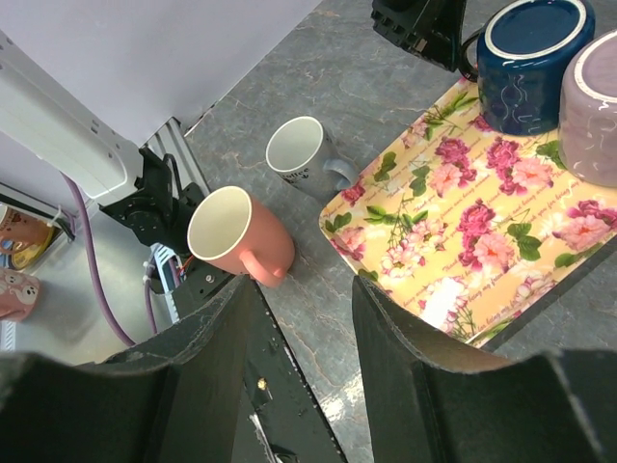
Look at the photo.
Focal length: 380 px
Were the orange mug @ x=232, y=231 swapped with the blue mug @ x=527, y=43, would the orange mug @ x=232, y=231 move toward the right side of the frame?
Answer: yes
Pulling the blue mug @ x=527, y=43 to centre it in the picture: is the leading edge its left or right side?
Answer: left
